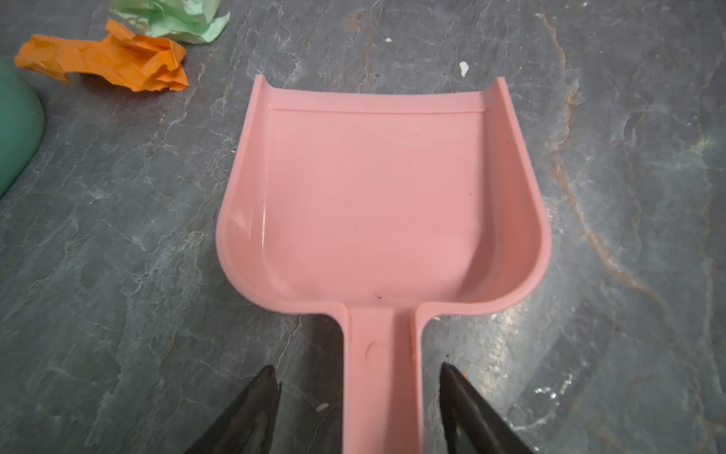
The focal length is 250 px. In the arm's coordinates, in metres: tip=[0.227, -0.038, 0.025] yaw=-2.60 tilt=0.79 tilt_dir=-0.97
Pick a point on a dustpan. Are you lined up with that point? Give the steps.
Dustpan: pixel (373, 197)
Where the gripper would land if lowered straight down: (357, 377)
Offset right in the image ≈ 0.008 m
Offset up in the image ≈ 0.078 m
Image right, in the arm's axes = (cos(yaw), sin(yaw)) = (cos(-2.60), sin(-2.60)) = (-0.857, -0.516)
Image up, in the arm's axes = (-sin(yaw), cos(yaw)) = (0.516, -0.857)
Move = offset right × image right + offset up × image up = 0.008 × (-0.857, -0.516) + 0.078 × (0.516, -0.857) = (0.033, -0.071) m
Target = tip + move = (0.227, -0.038) + (0.033, -0.071) = (0.260, -0.109) m
Length of the move = √(0.033² + (-0.071)²) = 0.078 m
Lined up (within 0.02 m)? 0.078 ≥ 0.02, so no
